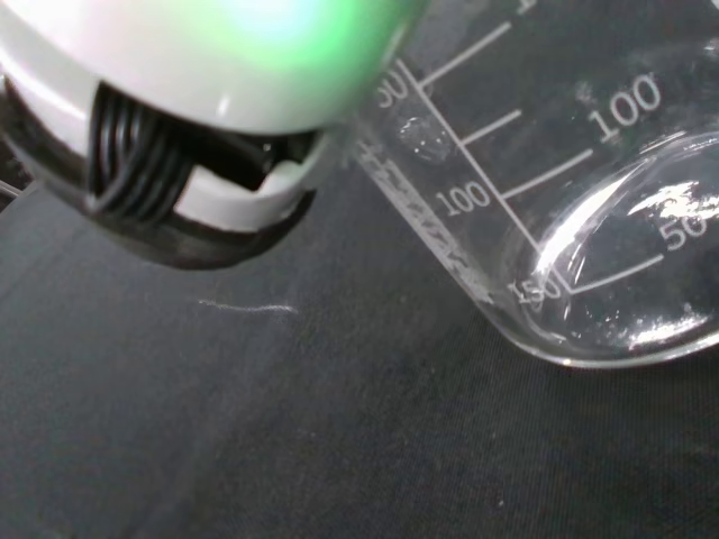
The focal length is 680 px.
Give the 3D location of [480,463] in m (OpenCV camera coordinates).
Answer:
(0.022, 0.036, 0.127)

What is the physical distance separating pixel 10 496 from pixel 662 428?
0.652ft

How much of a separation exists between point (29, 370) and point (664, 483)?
270 millimetres

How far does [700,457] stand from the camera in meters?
0.104

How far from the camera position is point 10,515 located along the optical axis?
0.210 meters

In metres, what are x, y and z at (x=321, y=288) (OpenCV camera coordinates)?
(-0.012, 0.005, 0.209)

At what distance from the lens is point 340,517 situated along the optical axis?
13.6 centimetres

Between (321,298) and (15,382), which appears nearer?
(321,298)

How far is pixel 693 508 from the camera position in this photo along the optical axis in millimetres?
99

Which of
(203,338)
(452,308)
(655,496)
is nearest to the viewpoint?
(655,496)

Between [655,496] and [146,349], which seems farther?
[146,349]

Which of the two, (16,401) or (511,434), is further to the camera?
(16,401)

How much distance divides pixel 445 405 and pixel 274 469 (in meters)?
0.044

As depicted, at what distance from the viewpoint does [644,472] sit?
0.353 feet

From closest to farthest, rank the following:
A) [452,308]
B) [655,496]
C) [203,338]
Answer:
[655,496] < [452,308] < [203,338]

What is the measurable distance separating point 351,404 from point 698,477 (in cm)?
7.8

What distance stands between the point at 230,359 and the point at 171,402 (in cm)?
2.2

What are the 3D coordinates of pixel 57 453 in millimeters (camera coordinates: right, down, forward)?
(-99, 59, 224)

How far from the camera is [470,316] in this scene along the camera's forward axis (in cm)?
15.9

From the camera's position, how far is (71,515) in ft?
0.628

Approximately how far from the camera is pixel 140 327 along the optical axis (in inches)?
10.37

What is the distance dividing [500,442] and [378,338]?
52 millimetres

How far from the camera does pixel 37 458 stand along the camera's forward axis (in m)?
0.230
